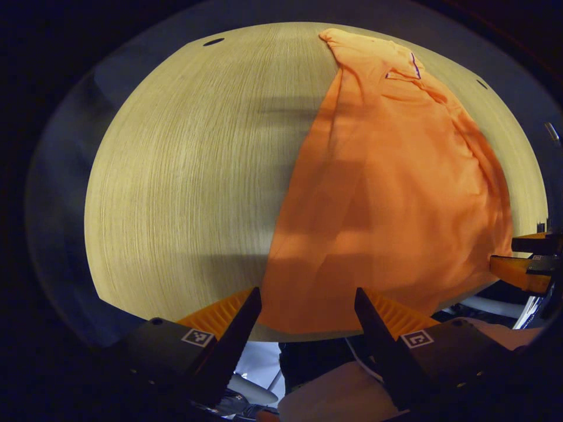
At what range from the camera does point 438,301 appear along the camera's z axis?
0.479 ft

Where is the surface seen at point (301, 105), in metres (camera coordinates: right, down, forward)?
(0.017, -0.136, 0.181)

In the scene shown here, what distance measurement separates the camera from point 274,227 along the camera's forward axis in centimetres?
16.6

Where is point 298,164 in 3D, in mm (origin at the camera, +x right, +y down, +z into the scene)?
(15, -50, 171)

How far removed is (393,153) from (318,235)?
0.126 metres

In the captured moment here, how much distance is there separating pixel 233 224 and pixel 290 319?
12.0 cm

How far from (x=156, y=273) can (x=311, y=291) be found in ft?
0.563

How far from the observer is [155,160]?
0.616 feet

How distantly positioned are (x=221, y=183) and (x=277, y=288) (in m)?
0.123

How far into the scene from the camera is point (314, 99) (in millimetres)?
181

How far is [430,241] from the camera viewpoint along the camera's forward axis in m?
0.156

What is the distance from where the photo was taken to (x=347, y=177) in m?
0.163

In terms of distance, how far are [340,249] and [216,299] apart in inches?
5.34

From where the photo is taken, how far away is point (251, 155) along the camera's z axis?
176mm

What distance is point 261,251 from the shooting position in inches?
6.47

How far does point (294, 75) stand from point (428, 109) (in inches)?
7.63

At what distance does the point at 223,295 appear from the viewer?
0.533ft

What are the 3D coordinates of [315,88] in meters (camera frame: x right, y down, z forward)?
(0.035, -0.174, 0.184)
